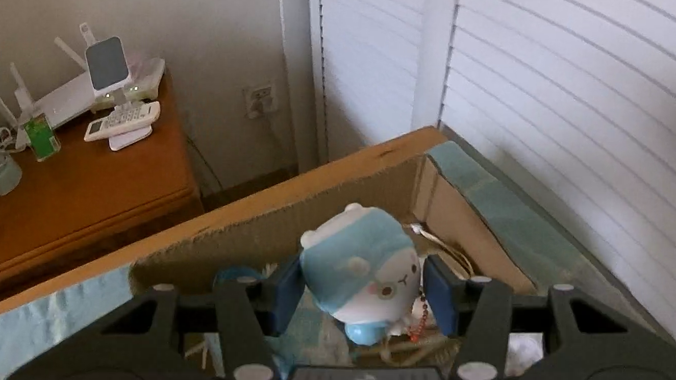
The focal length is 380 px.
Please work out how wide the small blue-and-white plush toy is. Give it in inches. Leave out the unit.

1.6

